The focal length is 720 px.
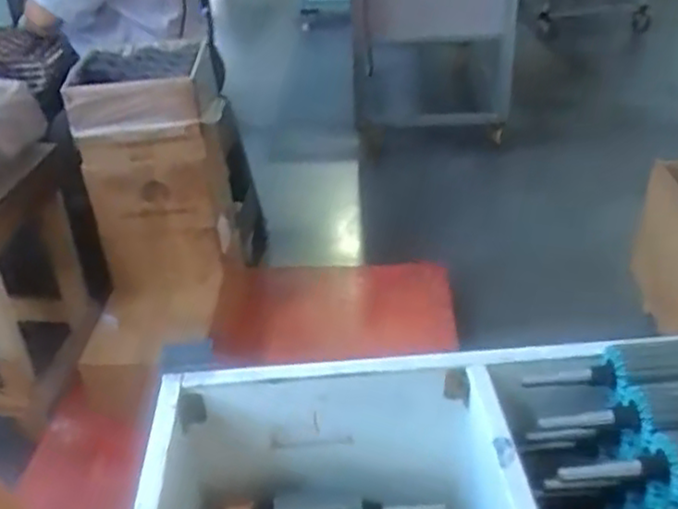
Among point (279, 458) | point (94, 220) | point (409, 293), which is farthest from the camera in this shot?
point (409, 293)

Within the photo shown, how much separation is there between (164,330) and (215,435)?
1.149 meters

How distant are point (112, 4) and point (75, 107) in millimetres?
568

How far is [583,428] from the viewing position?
64.4 cm

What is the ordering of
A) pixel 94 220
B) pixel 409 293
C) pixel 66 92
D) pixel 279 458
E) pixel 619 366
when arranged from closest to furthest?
pixel 619 366 → pixel 279 458 → pixel 66 92 → pixel 94 220 → pixel 409 293

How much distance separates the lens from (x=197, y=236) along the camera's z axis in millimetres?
1737

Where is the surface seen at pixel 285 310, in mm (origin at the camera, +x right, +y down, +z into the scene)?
(-164, 171, 2189)

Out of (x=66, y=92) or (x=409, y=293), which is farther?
(x=409, y=293)

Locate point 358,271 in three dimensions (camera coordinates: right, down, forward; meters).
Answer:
(0.059, 0.052, 2.192)

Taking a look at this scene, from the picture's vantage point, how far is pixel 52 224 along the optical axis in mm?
1807

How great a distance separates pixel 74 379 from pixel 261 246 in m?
1.139

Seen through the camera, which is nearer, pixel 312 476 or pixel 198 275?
pixel 312 476

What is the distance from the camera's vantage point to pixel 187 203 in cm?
166.2

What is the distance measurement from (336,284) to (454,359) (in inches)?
57.91

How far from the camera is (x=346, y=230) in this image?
2937mm

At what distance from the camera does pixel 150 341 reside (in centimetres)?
186.2

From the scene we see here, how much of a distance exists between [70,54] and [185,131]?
2.326 feet

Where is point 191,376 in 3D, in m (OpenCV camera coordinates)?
(-0.141, 0.117, 0.687)

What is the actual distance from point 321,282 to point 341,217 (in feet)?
2.732

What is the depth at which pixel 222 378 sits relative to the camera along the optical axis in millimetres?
689

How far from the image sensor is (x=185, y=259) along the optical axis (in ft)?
5.762

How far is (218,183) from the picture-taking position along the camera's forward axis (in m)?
1.738
